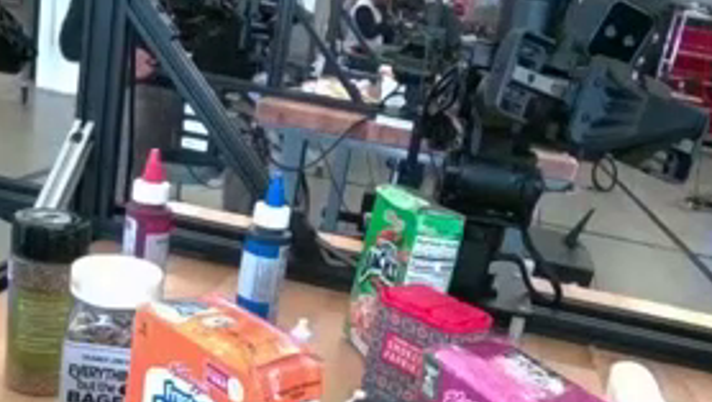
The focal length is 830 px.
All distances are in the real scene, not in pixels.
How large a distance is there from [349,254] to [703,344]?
33.6cm

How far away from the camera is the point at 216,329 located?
30.8cm

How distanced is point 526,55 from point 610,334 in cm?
30.0

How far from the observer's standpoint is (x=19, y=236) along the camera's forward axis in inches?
18.18

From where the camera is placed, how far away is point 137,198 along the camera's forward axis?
0.634 m

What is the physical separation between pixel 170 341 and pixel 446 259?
1.029 ft

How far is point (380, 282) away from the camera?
2.014 feet

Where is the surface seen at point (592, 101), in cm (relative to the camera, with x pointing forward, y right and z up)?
(55.9, 15.3, 6.3)

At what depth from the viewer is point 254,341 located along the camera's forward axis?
0.995ft

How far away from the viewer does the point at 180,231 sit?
0.798 metres

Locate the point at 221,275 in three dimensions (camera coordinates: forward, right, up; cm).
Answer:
(75.5, -12.4, -6.9)

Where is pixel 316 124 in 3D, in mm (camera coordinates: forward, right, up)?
(1933, -93, 171)

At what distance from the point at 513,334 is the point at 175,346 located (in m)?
0.469

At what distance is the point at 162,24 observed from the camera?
29.75 inches

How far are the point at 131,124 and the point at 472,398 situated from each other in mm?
576

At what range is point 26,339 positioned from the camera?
0.471 meters

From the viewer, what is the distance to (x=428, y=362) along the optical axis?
335 millimetres
